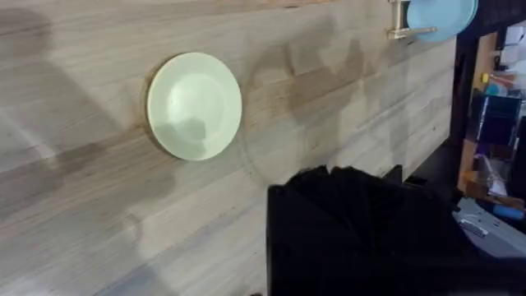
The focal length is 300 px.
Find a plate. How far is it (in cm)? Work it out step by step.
Position in the image: (194, 93)
Endpoints: (193, 53), (193, 159)
Apparent size = 159 - 53 = 106 px
Actual size: about 11.4 cm
Depth = focal length * actual size / apparent size = 300 * 11.4 / 106 = 32.3 cm
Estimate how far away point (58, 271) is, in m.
0.26
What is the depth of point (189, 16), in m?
0.31
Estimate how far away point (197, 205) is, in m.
0.35
